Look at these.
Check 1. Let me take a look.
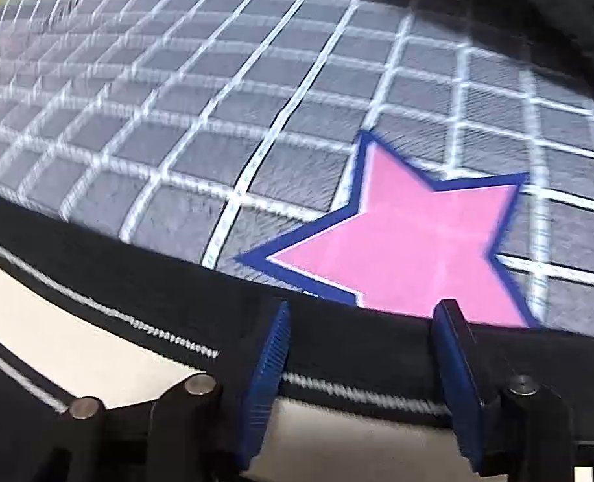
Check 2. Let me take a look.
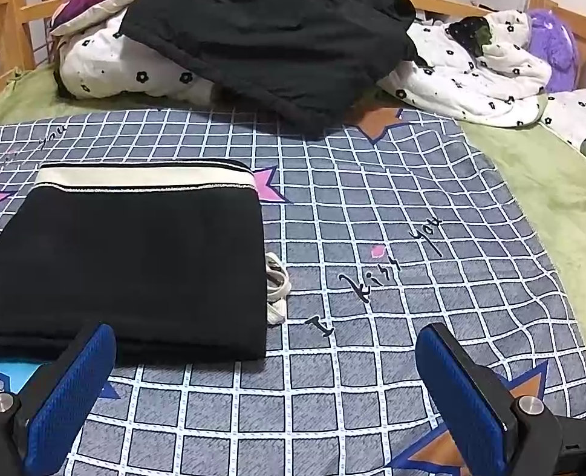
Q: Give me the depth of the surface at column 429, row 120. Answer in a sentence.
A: I'd say 0.69 metres.
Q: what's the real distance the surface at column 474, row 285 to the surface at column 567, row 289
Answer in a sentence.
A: It comes to 0.15 metres.
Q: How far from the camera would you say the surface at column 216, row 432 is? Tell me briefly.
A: About 0.26 metres.
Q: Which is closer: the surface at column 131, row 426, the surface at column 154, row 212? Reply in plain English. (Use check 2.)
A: The surface at column 131, row 426, by the look of it.
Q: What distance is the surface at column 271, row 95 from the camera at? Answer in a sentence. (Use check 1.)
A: The surface at column 271, row 95 sits about 0.21 metres away.
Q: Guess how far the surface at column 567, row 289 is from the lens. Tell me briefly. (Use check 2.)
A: 0.39 metres, roughly.
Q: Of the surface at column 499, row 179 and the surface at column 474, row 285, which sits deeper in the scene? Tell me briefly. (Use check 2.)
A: Farther: the surface at column 499, row 179
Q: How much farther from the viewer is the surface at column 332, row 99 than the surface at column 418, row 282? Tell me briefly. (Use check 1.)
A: By about 0.06 metres.
